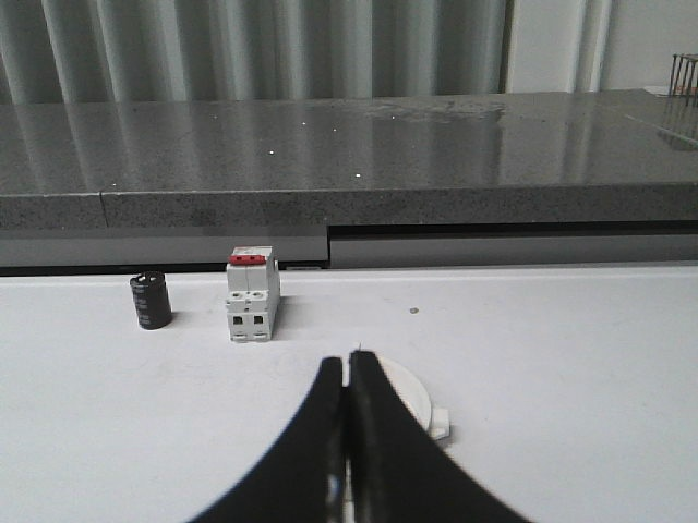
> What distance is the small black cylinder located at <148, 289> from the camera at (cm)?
48.2 cm
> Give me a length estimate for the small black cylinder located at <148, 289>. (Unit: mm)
53 mm
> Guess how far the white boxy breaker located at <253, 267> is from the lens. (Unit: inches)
18.1 in
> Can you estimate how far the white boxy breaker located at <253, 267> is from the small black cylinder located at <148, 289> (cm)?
10.2 cm
